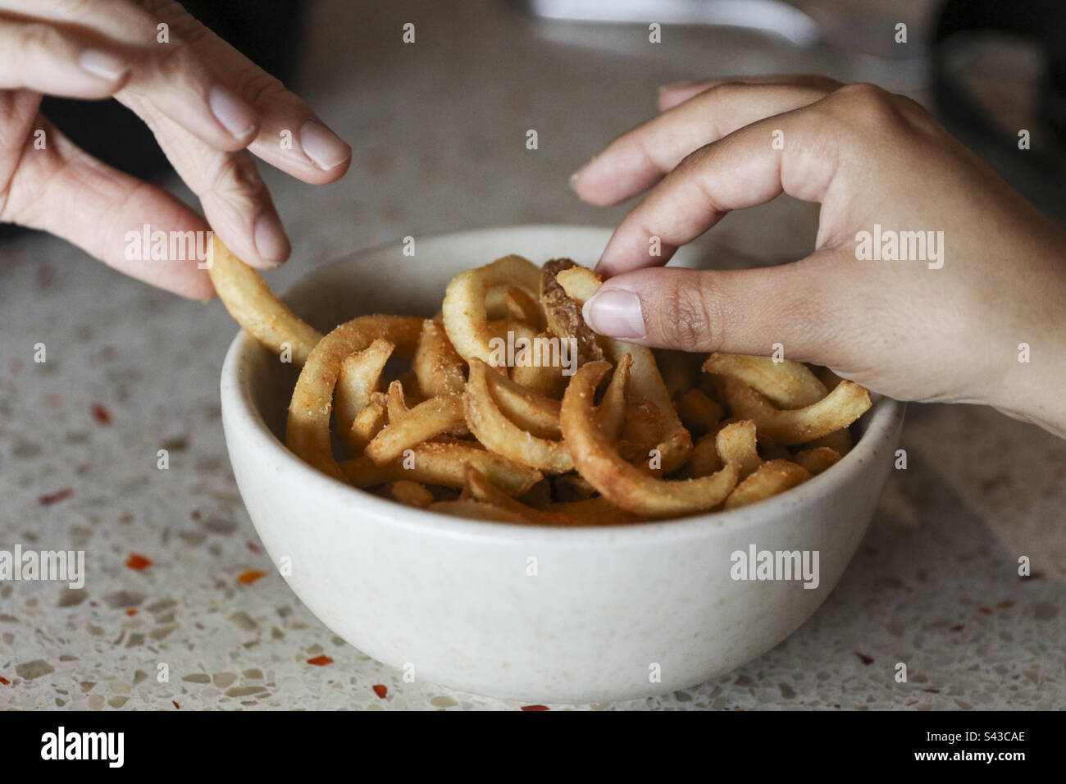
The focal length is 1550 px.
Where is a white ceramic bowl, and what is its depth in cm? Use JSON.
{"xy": [526, 573], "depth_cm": 33.7}
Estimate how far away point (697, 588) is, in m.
0.34
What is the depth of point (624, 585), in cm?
33.9
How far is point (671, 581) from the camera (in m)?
0.34
